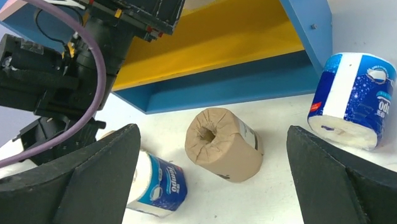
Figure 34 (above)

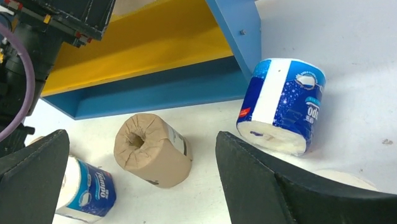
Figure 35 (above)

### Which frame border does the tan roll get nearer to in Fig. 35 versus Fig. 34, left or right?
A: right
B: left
B

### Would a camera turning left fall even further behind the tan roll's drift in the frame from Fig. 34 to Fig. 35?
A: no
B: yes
A

